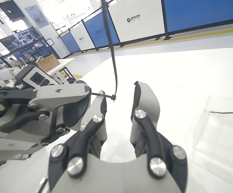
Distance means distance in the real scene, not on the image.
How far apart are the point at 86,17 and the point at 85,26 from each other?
28.2 centimetres

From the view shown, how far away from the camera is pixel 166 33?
6.924 ft

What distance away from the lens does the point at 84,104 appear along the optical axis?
0.353 ft

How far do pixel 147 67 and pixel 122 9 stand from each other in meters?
2.649

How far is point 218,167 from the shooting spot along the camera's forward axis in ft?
0.491

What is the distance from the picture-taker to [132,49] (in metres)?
2.482

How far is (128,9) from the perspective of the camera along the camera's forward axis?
226.8 centimetres

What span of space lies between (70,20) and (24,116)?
5.639m

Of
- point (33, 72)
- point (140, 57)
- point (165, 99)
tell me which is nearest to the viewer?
point (33, 72)

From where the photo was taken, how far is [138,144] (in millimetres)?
82

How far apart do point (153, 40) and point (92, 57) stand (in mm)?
1838

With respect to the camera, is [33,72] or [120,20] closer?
[33,72]

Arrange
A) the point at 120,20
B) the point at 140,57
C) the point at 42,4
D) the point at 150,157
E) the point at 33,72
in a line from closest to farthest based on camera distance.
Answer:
the point at 150,157, the point at 33,72, the point at 140,57, the point at 120,20, the point at 42,4

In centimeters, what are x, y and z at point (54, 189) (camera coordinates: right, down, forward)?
(-2.9, 4.3, 5.2)

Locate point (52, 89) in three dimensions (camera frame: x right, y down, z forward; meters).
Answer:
(-0.062, -0.008, 0.107)

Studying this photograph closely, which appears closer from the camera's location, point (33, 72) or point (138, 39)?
point (33, 72)

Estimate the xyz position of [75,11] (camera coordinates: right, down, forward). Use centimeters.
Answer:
(-167.0, -352.3, 436.4)

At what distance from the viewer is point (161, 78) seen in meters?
0.353

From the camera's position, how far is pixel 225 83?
24.1cm

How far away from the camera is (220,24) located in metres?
1.524

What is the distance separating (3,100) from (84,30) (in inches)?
163.02

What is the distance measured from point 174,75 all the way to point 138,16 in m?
2.534

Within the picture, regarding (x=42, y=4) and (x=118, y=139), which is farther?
(x=42, y=4)
